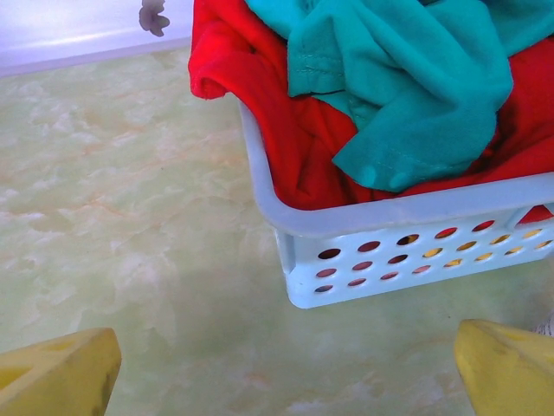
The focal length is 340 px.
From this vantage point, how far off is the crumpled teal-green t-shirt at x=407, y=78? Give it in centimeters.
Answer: 12.9 centimeters
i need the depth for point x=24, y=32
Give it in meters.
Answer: 0.353 meters
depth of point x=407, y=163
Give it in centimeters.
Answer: 12.3 centimeters
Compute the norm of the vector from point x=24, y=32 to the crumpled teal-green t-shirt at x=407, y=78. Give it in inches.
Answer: 16.2 inches
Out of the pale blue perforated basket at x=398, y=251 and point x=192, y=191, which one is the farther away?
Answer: point x=192, y=191
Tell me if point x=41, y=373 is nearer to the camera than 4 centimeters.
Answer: no
